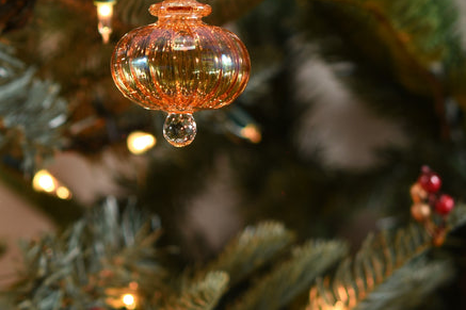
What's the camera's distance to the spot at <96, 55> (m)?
about 0.567 m
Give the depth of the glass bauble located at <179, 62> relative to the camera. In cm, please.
about 37.7 cm
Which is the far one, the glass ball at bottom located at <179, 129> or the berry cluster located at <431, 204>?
the berry cluster
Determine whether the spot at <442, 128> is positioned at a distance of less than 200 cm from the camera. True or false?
true
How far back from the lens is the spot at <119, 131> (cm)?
about 55.6 cm
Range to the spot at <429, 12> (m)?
about 0.552 m
